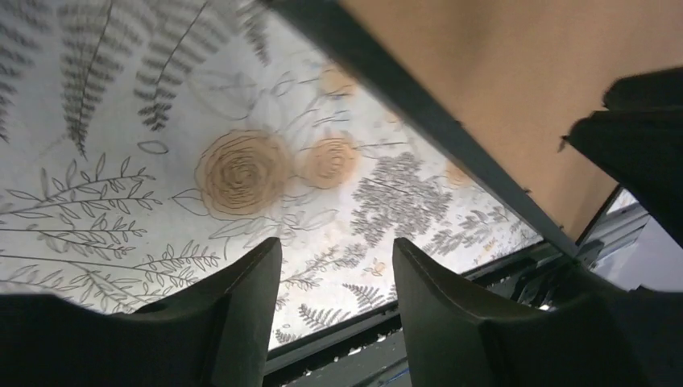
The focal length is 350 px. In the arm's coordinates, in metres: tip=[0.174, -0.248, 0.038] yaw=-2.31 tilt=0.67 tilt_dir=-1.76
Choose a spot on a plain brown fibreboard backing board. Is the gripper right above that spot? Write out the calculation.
Plain brown fibreboard backing board: at (518, 62)
Spot straight below the gripper: (306, 211)
Offset right in the image ≈ 0.132 m
Offset up in the image ≈ 0.058 m
Image right, in the arm's axes = (cos(yaw), sin(yaw)) = (cos(-2.31), sin(-2.31)) = (-0.674, -0.739)
Image up, in the arm's axes = (-sin(yaw), cos(yaw)) = (0.739, -0.674)
Move = offset right × image right + offset up × image up = 0.132 × (-0.674, -0.739) + 0.058 × (0.739, -0.674) = (-0.046, -0.137) m
Goal = tip + move = (0.174, -0.248) + (-0.046, -0.137) = (0.128, -0.385) m
Length of the move = √((-0.046)² + (-0.137)²) = 0.145 m
Lined up (within 0.02 m)? 0.145 ≥ 0.02, so no
